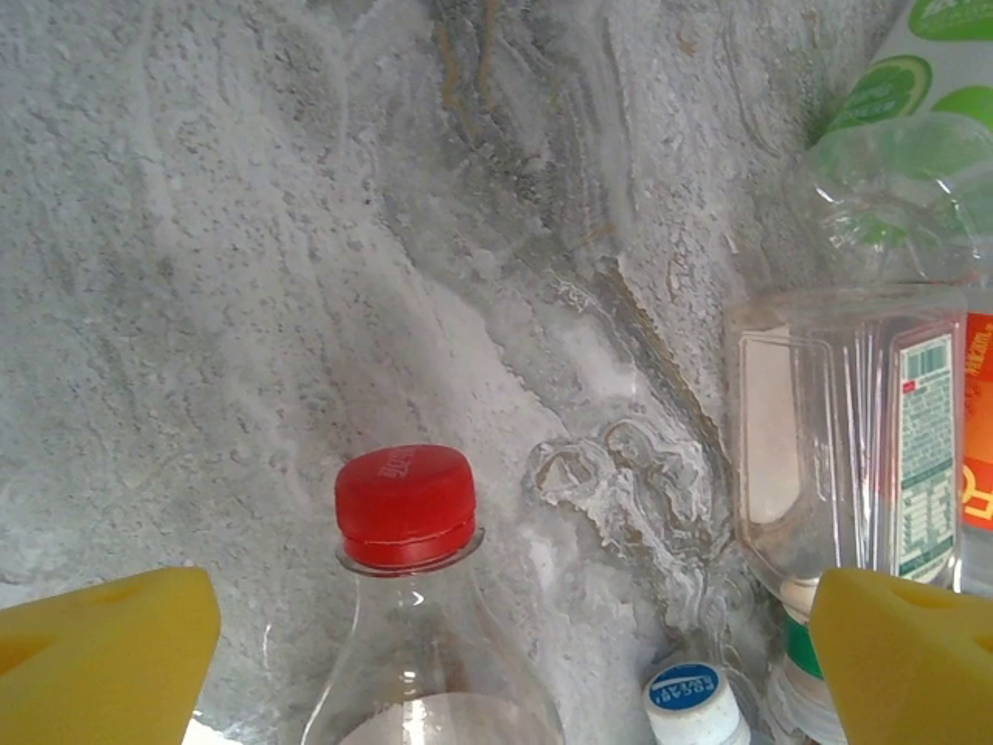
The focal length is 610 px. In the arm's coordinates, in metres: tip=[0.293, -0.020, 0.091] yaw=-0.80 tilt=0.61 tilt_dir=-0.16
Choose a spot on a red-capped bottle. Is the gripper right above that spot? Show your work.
Red-capped bottle: at (405, 503)
Spot straight below the gripper: (430, 534)
Gap right in the picture ≈ -0.004 m
Gap up in the picture ≈ 0.007 m
Picture right, in the arm's axes = (cos(yaw), sin(yaw)) = (cos(-0.80), sin(-0.80)) = (0.697, -0.717)
Picture up, in the arm's axes = (-sin(yaw), cos(yaw)) = (0.717, 0.697)
Move = gap right × picture right + gap up × picture up = -0.004 × (0.697, -0.717) + 0.007 × (0.717, 0.697) = (0.002, 0.008) m
New position = tip + move = (0.293, -0.020) + (0.002, 0.008) = (0.295, -0.012) m
Length of the move = √(0.002² + 0.008²) = 0.008 m
Lined up (within 0.02 m)? 0.008 < 0.02, so yes
